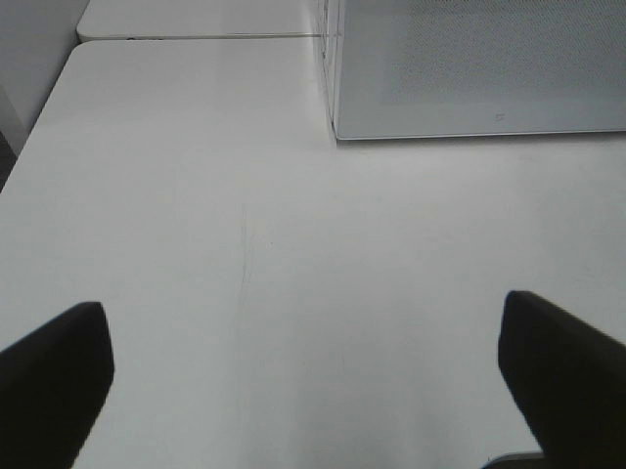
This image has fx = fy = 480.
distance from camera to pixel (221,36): 76.9 cm
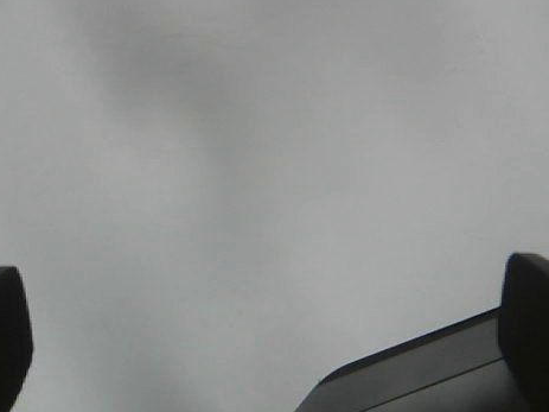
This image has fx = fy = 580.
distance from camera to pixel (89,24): 27.4 cm
